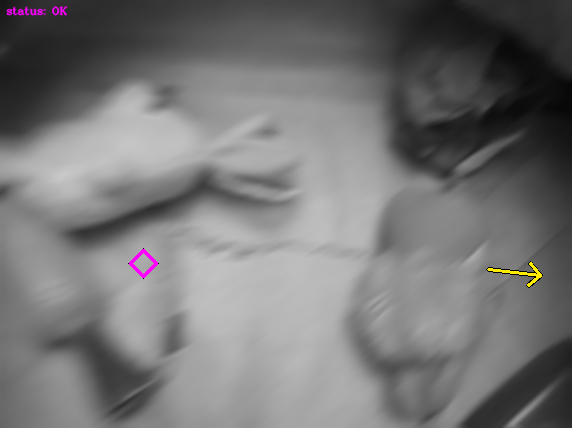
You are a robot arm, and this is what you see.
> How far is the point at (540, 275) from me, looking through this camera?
About 8.8 inches.
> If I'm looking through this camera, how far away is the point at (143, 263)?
About 8.5 inches.
